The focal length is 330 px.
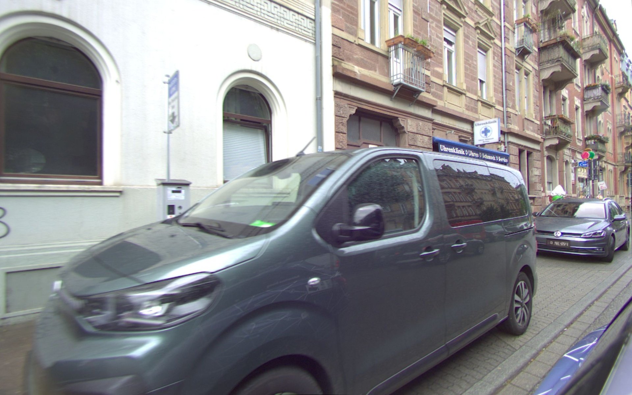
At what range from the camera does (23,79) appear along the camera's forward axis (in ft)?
14.0

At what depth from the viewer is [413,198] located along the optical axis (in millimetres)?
2648

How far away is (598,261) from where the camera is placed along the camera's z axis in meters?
7.54

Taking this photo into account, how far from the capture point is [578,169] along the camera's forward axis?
815 inches

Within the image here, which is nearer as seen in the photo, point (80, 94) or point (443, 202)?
point (443, 202)

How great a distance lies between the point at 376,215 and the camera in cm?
279

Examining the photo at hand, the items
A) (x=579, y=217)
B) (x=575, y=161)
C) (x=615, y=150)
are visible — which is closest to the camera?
(x=579, y=217)

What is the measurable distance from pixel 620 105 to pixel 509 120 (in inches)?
1101

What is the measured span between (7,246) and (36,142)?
5639mm

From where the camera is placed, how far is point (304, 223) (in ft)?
12.3

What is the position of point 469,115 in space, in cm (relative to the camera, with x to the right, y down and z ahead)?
(539, -258, 1119)

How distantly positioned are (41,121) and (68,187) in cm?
379

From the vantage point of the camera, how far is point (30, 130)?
26.1 feet

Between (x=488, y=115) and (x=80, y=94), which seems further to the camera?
(x=488, y=115)

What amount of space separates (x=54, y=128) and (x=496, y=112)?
14234 mm

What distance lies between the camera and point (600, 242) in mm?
7347

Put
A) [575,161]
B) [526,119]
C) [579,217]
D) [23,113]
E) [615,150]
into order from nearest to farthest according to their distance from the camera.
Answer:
[23,113] → [579,217] → [526,119] → [575,161] → [615,150]

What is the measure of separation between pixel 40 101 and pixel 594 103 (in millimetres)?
30047

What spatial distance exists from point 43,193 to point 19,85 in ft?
4.67

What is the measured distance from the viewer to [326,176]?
6.75ft

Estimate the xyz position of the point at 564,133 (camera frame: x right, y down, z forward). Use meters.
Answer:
(12.83, -2.93, 16.58)

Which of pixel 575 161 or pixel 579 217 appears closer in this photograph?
pixel 579 217

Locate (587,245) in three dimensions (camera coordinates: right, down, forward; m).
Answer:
(6.28, 1.14, 7.44)
